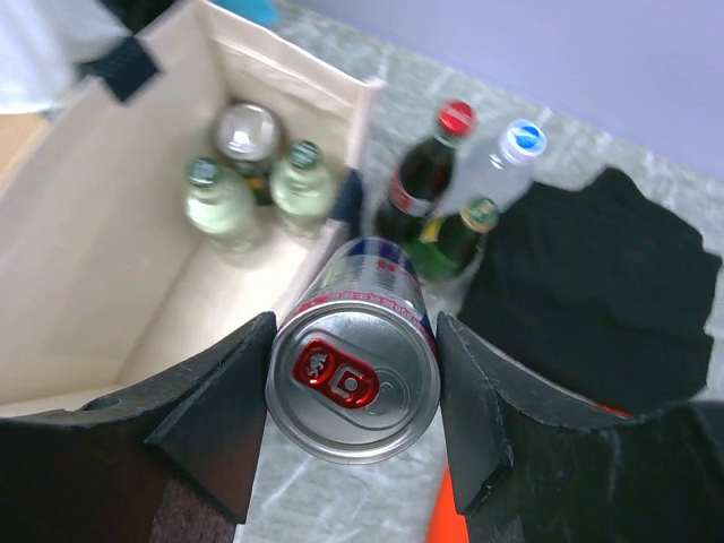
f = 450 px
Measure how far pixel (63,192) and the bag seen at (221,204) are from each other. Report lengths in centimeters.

12.4 cm.

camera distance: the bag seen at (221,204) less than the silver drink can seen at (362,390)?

No.

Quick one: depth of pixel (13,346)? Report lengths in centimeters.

30.6 cm.

